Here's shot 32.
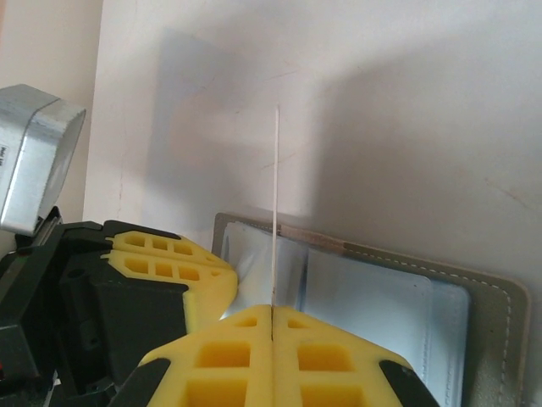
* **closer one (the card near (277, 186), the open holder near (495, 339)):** open holder
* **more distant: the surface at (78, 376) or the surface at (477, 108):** surface at (78, 376)
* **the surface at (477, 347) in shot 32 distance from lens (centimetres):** 9
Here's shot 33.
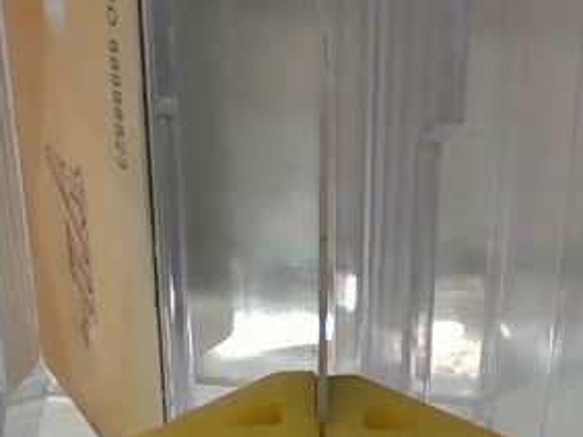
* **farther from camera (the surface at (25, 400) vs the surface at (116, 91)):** surface at (25, 400)
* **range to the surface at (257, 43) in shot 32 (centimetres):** 19
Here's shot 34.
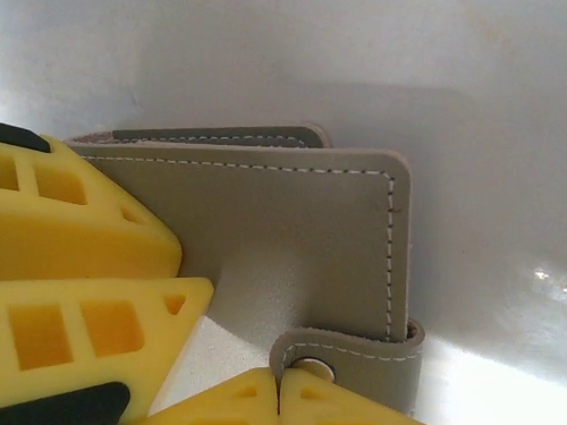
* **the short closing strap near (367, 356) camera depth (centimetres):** 9
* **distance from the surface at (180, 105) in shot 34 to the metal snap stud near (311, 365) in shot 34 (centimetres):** 7
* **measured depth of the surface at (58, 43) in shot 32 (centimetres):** 53
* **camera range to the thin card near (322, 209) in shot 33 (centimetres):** 15
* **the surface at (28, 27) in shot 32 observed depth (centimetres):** 51
